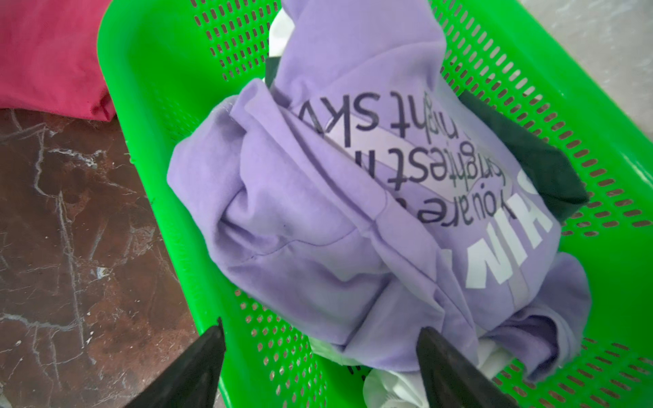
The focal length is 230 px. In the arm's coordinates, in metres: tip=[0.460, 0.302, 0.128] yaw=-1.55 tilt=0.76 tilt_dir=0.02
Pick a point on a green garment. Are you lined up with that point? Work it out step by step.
Green garment: pixel (523, 155)
Spot straight below the gripper: (317, 321)
Offset right in the picture ≈ 0.155 m
Offset up in the picture ≈ 0.103 m
Picture right, in the arm's axes = (cos(yaw), sin(yaw)) = (cos(-1.55), sin(-1.55)) = (0.021, -1.000)
Picture up, in the arm's axes = (-sin(yaw), cos(yaw)) = (1.000, 0.021)
Move = offset right × picture right + offset up × picture up = 0.155 × (0.021, -1.000) + 0.103 × (1.000, 0.021) = (0.106, -0.153) m
New position = tip + move = (0.460, 0.302) + (0.106, -0.153) = (0.566, 0.149) m
Length of the move = √(0.106² + (-0.153)²) = 0.186 m
Lined up (within 0.02 m)? 0.186 ≥ 0.02, so no
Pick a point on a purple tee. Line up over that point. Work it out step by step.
Purple tee: pixel (318, 211)
Spot straight below the gripper: (317, 321)
Offset right in the picture ≈ 0.001 m
Offset up in the picture ≈ 0.046 m
Picture right, in the arm's axes = (cos(yaw), sin(yaw)) = (cos(-1.55), sin(-1.55)) = (0.021, -1.000)
Picture up, in the arm's axes = (-sin(yaw), cos(yaw)) = (1.000, 0.021)
Move = offset right × picture right + offset up × picture up = 0.001 × (0.021, -1.000) + 0.046 × (1.000, 0.021) = (0.046, 0.000) m
New position = tip + move = (0.460, 0.302) + (0.046, 0.000) = (0.506, 0.302) m
Length of the move = √(0.046² + 0.000²) = 0.046 m
Lined up before moving (within 0.02 m)? 0.046 ≥ 0.02, so no
